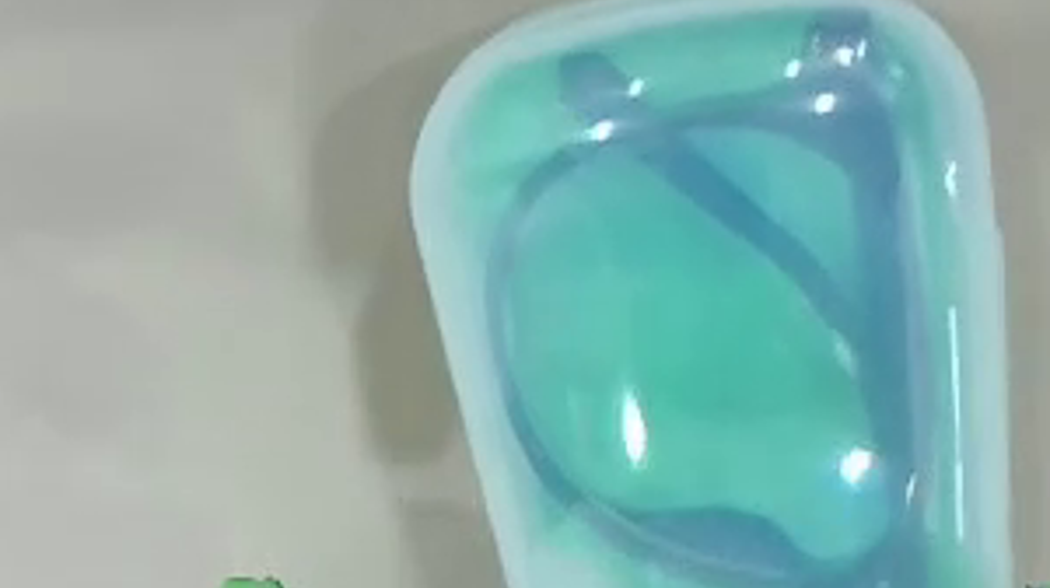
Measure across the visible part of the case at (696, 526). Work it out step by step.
Actual span ≈ 6.8 cm
Edges: (497, 550), (1008, 489)
Span in pixels = √((1008 − 497)² + (550 − 489)²) = 515 px
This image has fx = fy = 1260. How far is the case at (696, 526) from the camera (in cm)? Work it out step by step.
Depth = focal length × actual span / span in pixels = 1260 × 6.8 / 515 = 16.6 cm
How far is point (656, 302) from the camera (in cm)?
14.7
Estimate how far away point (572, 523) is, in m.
0.16
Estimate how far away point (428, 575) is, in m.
0.17
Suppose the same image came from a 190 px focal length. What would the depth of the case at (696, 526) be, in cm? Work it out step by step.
Depth = focal length × actual span / span in pixels = 190 × 6.8 / 515 = 2.5 cm
